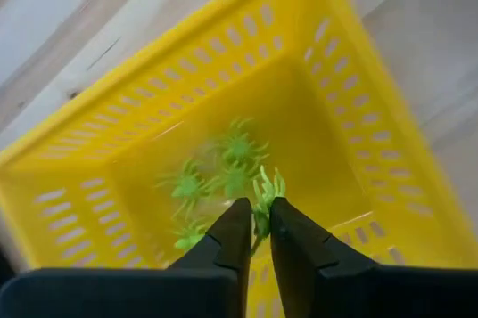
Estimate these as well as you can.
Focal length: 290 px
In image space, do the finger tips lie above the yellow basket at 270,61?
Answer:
No.
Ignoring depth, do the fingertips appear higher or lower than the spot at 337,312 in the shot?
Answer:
Higher.
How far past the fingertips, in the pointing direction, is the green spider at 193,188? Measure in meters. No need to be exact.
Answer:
Roughly 0.04m.
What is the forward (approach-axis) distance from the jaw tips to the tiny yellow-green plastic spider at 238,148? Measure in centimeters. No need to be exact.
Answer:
Roughly 4cm.
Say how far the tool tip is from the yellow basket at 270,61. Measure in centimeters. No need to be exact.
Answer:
Roughly 7cm.
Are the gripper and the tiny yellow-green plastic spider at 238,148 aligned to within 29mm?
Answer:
Yes.
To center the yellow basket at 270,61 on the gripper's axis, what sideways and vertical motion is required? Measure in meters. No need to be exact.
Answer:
Right: 0.01m; up: 0.05m.
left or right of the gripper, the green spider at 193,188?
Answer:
Left.
